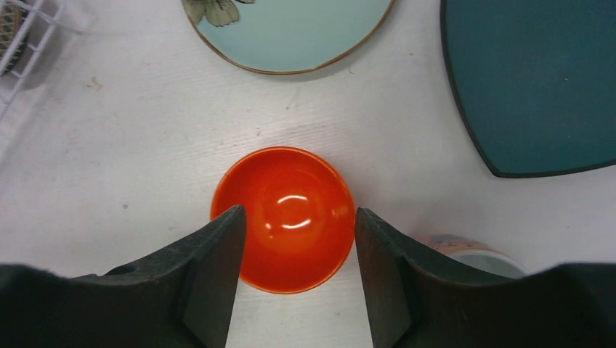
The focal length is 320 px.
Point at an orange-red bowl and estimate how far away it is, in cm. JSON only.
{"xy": [288, 186], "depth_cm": 26.6}
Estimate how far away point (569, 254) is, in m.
0.264
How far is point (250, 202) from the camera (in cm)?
26.4
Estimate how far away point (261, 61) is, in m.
0.279
